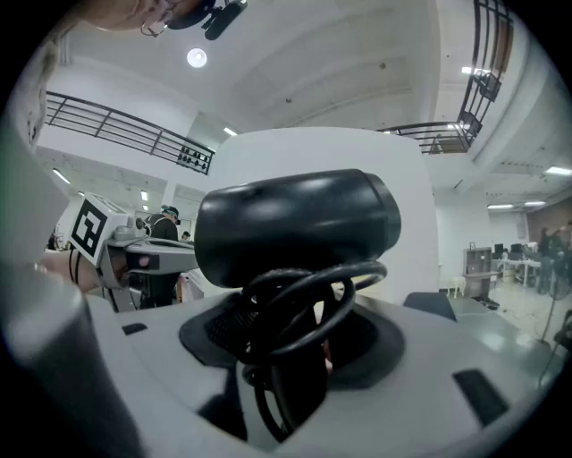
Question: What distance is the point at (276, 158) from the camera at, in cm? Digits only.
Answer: 163.3

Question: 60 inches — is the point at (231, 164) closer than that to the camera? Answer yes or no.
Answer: no

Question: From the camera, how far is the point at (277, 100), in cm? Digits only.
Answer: 355.4

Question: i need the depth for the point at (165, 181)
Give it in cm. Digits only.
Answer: 232.6

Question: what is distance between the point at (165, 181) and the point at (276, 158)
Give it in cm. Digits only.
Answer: 269.2

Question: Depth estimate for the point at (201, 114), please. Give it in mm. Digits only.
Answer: 3281

